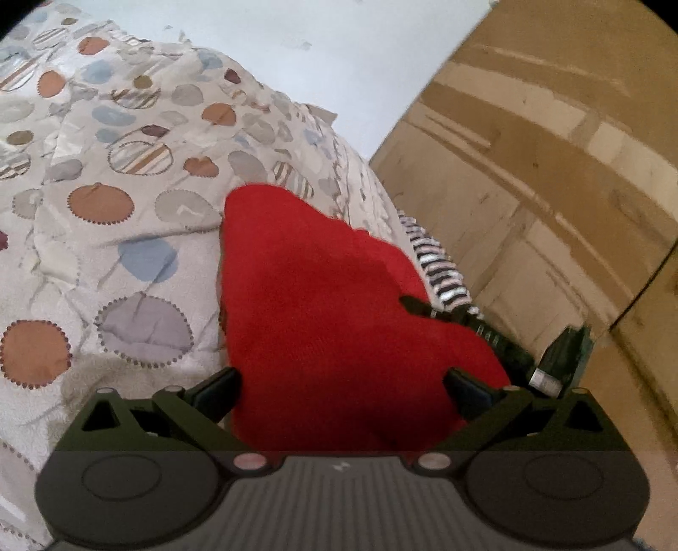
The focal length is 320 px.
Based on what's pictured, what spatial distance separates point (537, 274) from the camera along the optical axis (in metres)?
0.759

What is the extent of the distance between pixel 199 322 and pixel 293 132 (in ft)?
1.660

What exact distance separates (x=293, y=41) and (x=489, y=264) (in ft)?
4.006

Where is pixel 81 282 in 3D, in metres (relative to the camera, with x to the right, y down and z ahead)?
(-0.169, -0.008, 0.151)

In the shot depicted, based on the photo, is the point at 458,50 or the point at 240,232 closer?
the point at 240,232

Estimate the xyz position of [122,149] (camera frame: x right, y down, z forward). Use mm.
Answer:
(-250, -164, 263)

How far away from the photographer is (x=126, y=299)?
17.2 cm

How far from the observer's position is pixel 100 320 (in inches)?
5.89

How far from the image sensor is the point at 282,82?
45.83 inches

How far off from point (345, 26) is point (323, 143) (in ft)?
3.217

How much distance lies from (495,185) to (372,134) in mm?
788

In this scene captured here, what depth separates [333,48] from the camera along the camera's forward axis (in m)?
1.102

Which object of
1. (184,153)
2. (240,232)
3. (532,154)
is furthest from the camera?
(532,154)

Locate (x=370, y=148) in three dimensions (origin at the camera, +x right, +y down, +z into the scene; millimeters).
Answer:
(145, -764, 1516)

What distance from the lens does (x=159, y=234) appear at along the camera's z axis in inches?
8.95

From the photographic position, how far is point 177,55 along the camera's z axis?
1.276 feet

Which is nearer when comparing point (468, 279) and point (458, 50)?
point (468, 279)

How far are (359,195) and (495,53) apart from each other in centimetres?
118.3

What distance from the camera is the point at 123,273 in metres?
0.180

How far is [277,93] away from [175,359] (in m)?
0.723

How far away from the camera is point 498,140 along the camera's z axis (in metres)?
0.934

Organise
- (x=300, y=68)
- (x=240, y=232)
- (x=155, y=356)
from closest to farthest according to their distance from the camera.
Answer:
(x=155, y=356), (x=240, y=232), (x=300, y=68)

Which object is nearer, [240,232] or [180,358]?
[180,358]
